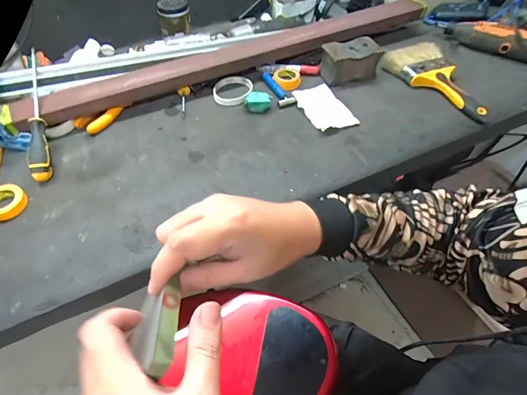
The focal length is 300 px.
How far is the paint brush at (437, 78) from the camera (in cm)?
57.9
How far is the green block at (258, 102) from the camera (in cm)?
56.3
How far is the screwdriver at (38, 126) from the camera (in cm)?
50.8
